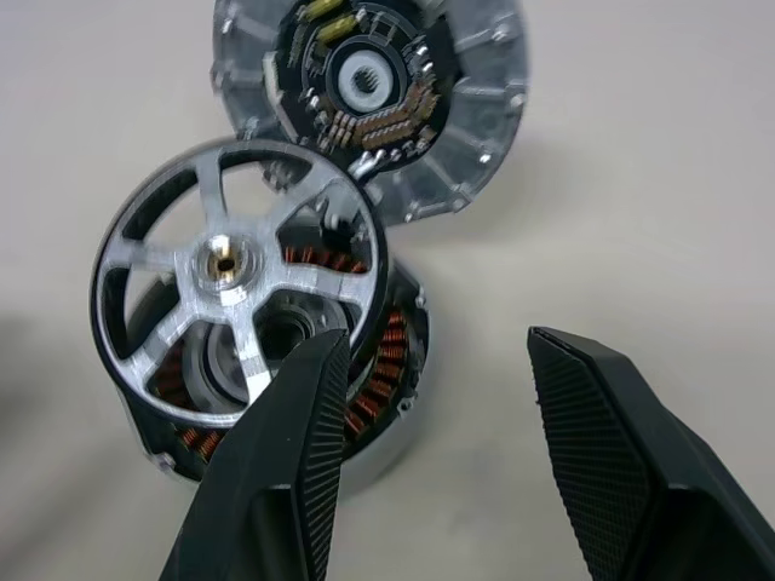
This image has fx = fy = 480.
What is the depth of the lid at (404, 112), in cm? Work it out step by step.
Actual span ≈ 9.0 cm
Edges: (228, 112), (521, 112)
Span in pixels = 521 - 228 = 293 px
Depth = focal length × actual span / span in pixels = 480 × 9.0 / 293 = 14.7 cm
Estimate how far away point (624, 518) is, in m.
0.065
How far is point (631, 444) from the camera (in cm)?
6.4
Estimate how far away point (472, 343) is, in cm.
16.0
